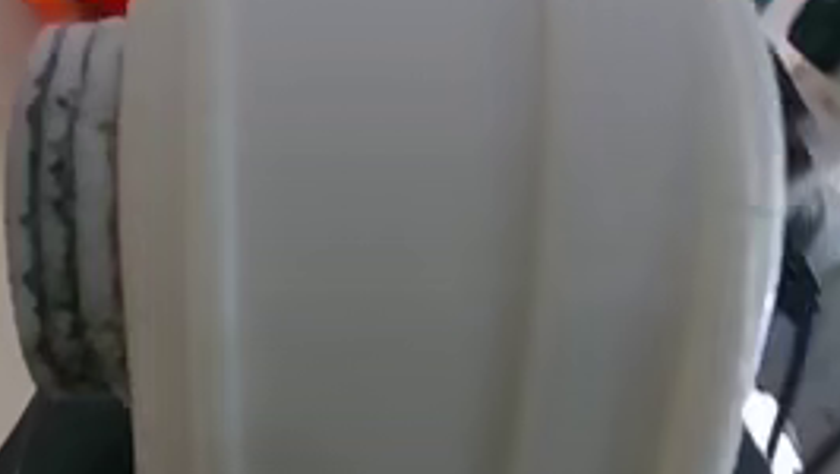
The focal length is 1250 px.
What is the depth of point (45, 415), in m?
0.079
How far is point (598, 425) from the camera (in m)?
0.058
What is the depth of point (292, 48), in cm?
5.8
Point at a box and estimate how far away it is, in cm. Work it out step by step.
Location: (440, 292)
Edge pixels: (131, 383), (750, 383)
Apparent span = 750 - 131 = 619 px
Actual span ≈ 2.9 cm
Depth = focal length * actual span / apparent span = 1250 * 2.9 / 619 = 5.9 cm
